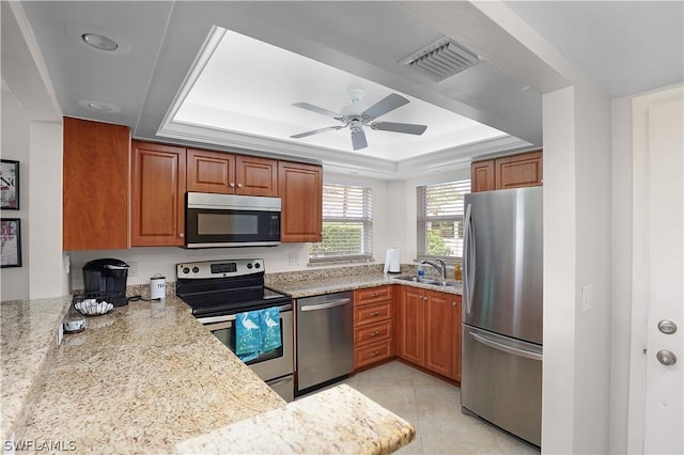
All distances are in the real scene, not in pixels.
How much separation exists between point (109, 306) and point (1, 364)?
3.84 ft

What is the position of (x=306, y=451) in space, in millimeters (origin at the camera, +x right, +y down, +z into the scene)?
(-64, 400, 592)

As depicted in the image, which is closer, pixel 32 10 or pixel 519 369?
pixel 32 10

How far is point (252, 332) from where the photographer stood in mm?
2547

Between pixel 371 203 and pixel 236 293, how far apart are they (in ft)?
7.15

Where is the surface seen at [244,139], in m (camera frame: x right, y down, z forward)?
(-0.82, -0.74, 2.77)

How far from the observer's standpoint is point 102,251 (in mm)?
2602

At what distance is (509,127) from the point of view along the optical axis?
88.7 inches

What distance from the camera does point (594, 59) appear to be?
1.45 metres

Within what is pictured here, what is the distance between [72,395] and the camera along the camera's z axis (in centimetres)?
109

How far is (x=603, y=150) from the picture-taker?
5.74 ft

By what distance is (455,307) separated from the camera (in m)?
3.02

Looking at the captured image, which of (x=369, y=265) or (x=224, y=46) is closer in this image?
(x=224, y=46)

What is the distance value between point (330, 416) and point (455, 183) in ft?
11.8

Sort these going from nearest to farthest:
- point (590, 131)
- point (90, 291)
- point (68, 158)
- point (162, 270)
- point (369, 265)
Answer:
point (590, 131)
point (68, 158)
point (90, 291)
point (162, 270)
point (369, 265)

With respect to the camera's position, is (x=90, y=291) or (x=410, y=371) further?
(x=410, y=371)

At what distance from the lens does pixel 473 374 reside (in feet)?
8.54

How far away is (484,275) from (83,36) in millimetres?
2585

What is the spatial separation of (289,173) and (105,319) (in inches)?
75.0

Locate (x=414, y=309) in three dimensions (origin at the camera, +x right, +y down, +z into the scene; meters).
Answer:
(0.74, 0.84, 3.41)

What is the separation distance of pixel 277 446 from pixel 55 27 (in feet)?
4.75

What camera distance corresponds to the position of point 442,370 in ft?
10.3

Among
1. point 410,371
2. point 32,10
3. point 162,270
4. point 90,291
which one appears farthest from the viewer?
point 410,371
